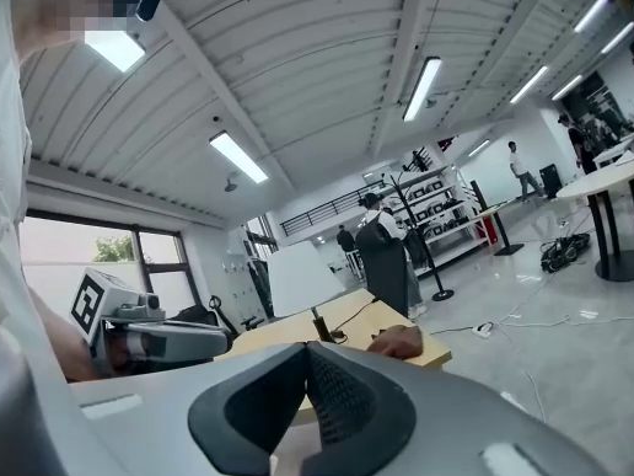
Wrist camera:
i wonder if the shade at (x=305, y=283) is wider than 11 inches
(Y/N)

N.

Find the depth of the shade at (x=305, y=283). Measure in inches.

Approximately 18 inches.

